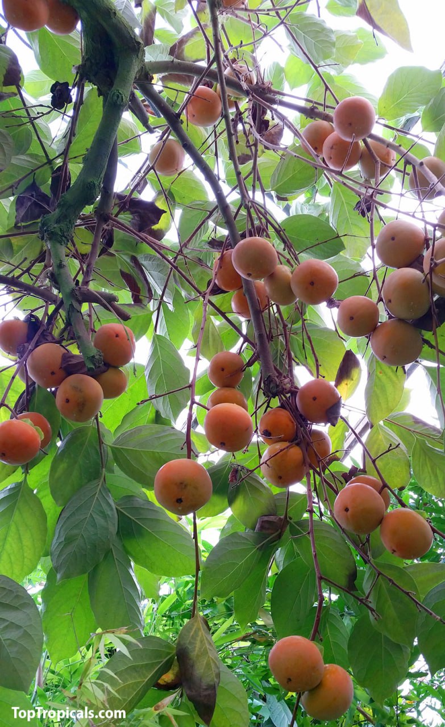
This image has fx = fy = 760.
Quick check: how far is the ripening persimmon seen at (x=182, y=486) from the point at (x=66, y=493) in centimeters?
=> About 17.6cm.
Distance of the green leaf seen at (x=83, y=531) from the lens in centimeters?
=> About 75.6cm.
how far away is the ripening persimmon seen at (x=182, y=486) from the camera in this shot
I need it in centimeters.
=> About 69.7cm.
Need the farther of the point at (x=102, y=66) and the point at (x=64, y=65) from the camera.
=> The point at (x=64, y=65).
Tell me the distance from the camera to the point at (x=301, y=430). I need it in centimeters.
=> About 79.1cm.
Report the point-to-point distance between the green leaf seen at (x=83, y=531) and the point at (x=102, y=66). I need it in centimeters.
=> About 47.8cm.
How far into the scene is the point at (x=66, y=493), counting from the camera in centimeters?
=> About 81.3cm.
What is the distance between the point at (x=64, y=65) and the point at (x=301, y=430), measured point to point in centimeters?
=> About 53.5cm.
